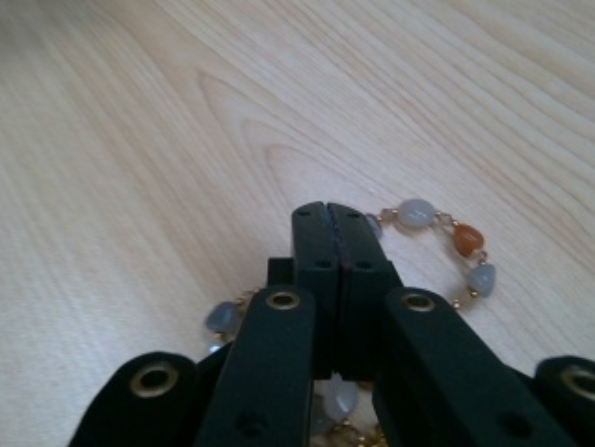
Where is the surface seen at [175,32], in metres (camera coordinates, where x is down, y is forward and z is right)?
(-0.081, 0.171, -0.052)

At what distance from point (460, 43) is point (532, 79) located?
0.03m

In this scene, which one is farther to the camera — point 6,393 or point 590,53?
point 590,53

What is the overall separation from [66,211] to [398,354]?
111mm

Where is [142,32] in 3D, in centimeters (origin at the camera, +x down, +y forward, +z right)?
(-8.1, 17.0, -6.6)

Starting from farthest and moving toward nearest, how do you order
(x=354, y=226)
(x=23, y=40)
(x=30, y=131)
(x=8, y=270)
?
1. (x=23, y=40)
2. (x=30, y=131)
3. (x=8, y=270)
4. (x=354, y=226)

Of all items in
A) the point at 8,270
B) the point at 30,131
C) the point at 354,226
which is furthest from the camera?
the point at 30,131

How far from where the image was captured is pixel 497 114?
0.15 metres

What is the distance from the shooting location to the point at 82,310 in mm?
110

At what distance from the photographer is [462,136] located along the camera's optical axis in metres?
0.14

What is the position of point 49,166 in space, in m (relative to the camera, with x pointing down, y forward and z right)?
(-0.019, 0.135, -0.084)

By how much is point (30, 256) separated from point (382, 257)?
103mm

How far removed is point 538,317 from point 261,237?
0.265 ft

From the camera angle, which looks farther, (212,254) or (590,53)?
(590,53)

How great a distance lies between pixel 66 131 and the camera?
5.61 inches

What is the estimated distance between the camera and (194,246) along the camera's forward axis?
0.395ft

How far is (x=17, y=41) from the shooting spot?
16.6 cm

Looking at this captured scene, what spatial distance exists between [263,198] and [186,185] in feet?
0.08

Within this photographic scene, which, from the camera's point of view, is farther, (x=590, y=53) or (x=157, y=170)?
(x=590, y=53)

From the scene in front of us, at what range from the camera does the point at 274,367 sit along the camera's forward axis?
57mm

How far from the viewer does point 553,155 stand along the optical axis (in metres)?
0.14

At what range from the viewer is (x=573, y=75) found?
161mm

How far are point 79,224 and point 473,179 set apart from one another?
5.00 inches
